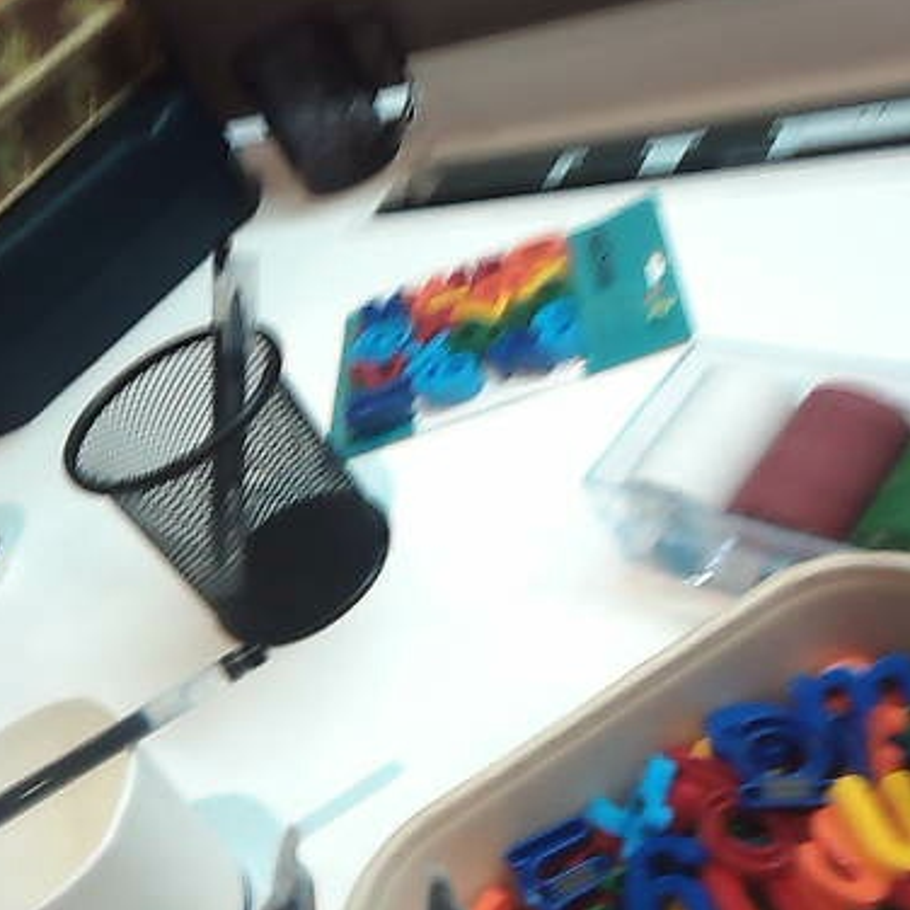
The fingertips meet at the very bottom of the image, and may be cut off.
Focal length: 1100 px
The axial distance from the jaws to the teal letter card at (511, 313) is 0.41 m.
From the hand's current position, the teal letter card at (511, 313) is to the right.
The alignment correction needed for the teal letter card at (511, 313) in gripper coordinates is 0.02 m right and 0.13 m down.
